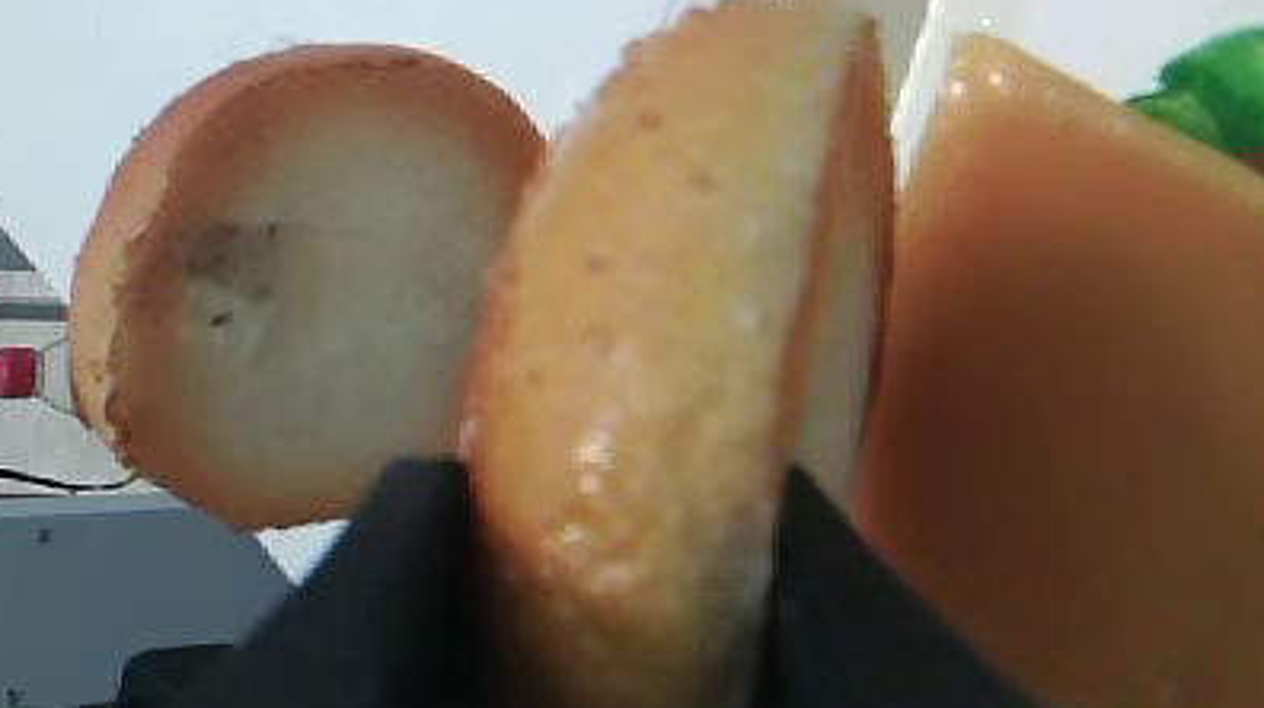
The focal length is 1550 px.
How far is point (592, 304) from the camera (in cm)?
10.9
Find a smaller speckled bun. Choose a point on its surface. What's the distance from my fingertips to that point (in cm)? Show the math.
Where the fingertips would meet: pixel (593, 562), depth ≈ 12.2 cm
Smaller speckled bun: pixel (295, 231), depth ≈ 27.3 cm
Forward = object depth − fingertip depth = 27.3 − 12.2 = 15.1 cm
Right of the fingertips ≈ -5.3 cm
Down from the fingertips ≈ -2.7 cm
Total distance = √(forward² + right² + down²) = √(15.1² + (-5.3)² + (-2.7)²) = 16.2 cm
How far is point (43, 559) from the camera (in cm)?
93.3
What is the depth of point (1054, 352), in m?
0.161
